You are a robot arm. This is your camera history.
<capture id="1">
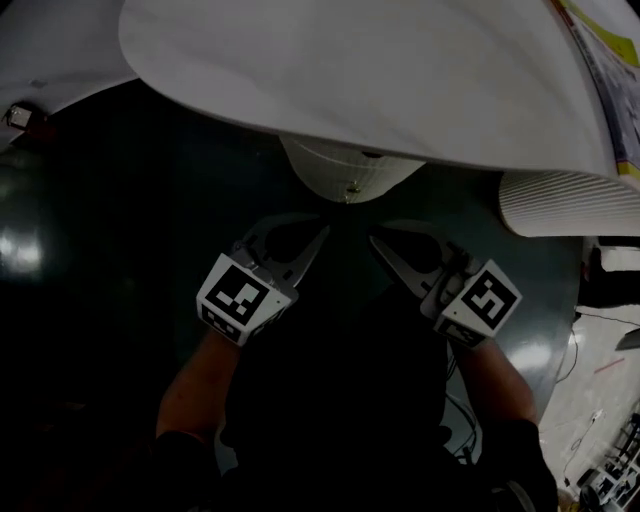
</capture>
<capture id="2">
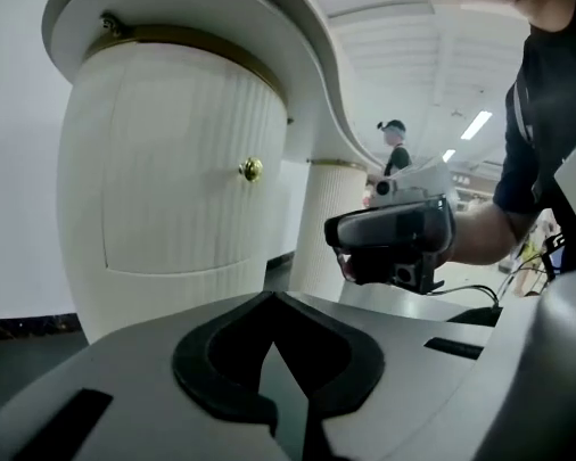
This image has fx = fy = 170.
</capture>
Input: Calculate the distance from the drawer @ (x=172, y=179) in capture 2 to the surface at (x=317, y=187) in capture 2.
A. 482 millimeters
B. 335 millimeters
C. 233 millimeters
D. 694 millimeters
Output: D. 694 millimeters
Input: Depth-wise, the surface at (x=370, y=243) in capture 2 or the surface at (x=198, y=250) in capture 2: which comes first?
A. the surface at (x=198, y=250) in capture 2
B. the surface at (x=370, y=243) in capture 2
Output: B. the surface at (x=370, y=243) in capture 2
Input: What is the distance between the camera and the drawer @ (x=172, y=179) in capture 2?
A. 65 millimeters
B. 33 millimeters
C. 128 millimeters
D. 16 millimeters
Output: C. 128 millimeters
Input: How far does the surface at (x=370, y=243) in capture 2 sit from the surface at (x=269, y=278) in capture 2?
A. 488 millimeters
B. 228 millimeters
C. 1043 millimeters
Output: C. 1043 millimeters
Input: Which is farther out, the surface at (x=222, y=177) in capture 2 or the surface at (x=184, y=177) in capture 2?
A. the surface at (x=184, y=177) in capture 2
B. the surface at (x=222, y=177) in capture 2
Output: B. the surface at (x=222, y=177) in capture 2
